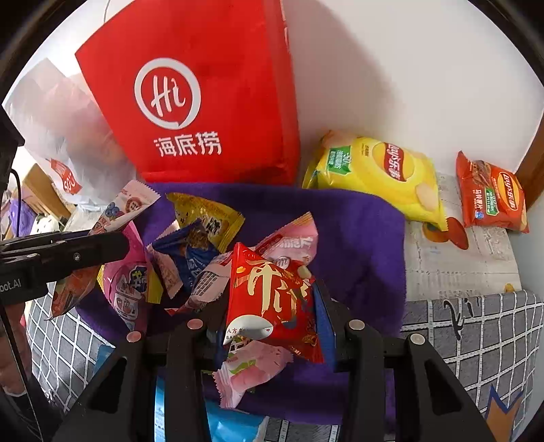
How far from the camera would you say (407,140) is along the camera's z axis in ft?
0.81

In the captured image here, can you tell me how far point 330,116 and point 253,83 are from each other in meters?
0.15

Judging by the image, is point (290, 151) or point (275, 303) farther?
point (290, 151)

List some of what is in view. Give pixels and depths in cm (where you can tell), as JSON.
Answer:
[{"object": "yellow chip bag", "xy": [377, 173], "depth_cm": 21.5}, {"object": "red chip bag", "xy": [493, 194]}, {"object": "chequered cloth", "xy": [476, 340]}, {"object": "basket", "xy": [357, 238], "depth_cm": 19.4}]

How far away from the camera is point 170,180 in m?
0.26

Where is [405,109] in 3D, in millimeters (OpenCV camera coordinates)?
(175, -165, 208)

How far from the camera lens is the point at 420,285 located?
0.17 m

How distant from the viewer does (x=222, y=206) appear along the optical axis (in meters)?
0.22

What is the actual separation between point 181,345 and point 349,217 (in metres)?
0.19

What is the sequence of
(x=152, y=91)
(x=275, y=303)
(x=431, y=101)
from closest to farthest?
(x=275, y=303)
(x=152, y=91)
(x=431, y=101)

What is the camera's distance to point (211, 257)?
7.45 inches

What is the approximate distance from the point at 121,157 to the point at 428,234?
0.45m

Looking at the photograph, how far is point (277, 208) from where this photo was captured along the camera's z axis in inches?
9.01

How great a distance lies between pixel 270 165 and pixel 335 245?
10.5cm

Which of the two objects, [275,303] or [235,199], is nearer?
[275,303]

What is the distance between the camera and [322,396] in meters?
0.12

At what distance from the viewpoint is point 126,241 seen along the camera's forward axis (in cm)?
11.0

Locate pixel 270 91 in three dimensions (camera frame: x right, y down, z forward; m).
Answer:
(-0.005, -0.110, 0.139)
